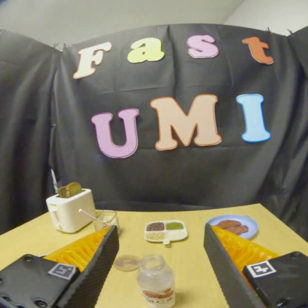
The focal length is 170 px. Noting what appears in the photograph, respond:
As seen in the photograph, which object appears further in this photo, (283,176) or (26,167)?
(26,167)

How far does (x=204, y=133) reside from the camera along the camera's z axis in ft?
2.771

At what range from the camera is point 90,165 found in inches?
40.40

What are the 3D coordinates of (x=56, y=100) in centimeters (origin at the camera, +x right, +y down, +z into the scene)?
(-69.5, -44.3, 102.9)

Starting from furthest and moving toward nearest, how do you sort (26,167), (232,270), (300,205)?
(26,167)
(300,205)
(232,270)

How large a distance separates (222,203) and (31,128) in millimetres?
1288

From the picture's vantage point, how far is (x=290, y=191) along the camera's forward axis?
2.248 ft

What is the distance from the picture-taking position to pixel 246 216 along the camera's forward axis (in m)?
0.551

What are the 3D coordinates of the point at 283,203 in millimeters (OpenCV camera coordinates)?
(695, 303, 694)

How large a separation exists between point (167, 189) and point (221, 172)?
0.306m

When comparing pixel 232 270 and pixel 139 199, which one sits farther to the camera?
pixel 139 199

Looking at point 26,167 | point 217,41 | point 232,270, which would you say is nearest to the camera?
point 232,270

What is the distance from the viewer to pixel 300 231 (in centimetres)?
62.8

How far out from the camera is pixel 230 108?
807 millimetres

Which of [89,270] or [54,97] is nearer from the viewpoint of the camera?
[89,270]

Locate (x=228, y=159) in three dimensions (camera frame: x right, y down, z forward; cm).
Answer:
(38.0, 3.0, 82.6)

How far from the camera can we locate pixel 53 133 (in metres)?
1.057

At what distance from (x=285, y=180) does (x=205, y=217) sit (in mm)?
509

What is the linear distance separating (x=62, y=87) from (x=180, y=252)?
4.260 feet

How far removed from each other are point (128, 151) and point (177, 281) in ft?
2.542

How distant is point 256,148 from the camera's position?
30.72 inches

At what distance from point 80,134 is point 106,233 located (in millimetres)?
1024

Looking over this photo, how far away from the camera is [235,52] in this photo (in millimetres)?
763
